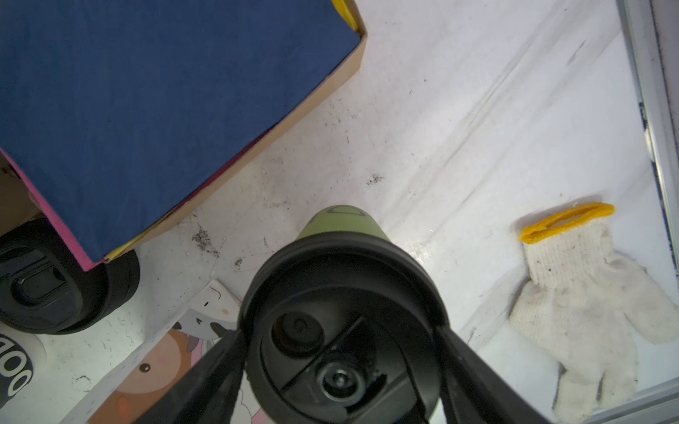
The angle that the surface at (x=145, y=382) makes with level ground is 90°.
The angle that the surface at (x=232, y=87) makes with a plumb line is 88°.
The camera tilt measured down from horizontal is 74°.
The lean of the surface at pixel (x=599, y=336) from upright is 80°.
